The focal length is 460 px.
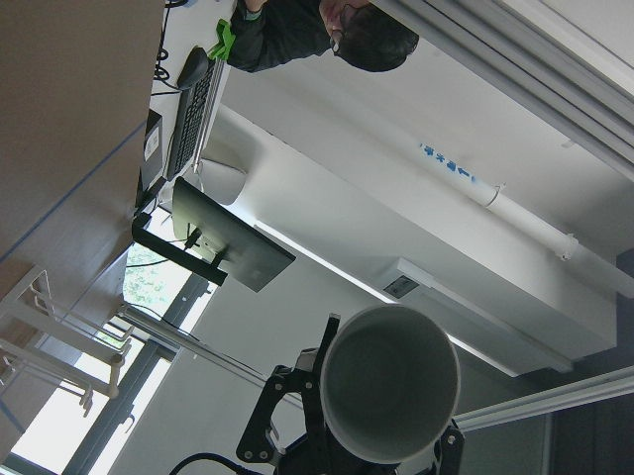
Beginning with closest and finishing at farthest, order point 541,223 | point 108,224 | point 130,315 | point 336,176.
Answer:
point 108,224, point 130,315, point 336,176, point 541,223

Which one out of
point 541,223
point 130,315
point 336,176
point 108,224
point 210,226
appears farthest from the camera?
point 541,223

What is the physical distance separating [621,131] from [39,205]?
25.84 inches

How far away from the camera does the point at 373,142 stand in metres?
2.572

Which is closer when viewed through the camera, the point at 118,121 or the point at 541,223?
the point at 118,121

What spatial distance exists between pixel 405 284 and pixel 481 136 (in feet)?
3.226

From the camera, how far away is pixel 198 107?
51.08 inches

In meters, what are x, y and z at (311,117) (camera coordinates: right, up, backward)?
(-0.032, 0.666, -2.492)

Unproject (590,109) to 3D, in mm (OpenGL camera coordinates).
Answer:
(273, 131, -458)

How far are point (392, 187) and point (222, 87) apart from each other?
1.266 meters

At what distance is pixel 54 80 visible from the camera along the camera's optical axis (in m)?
0.450

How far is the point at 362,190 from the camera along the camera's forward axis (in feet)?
7.940

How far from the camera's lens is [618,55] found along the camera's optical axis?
6.977ft

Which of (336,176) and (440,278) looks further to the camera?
(440,278)

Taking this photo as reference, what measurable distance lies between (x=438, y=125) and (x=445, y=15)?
2.442 m

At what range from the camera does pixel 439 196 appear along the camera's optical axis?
259.6cm

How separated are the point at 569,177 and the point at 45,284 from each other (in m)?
2.788

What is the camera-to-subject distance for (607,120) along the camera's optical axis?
0.458m

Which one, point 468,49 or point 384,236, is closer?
point 468,49

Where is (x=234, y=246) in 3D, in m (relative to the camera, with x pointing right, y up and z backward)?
(-0.206, -0.017, -1.142)

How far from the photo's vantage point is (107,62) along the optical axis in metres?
0.523

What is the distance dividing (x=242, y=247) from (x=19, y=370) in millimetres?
509

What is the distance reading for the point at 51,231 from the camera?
63.4 centimetres
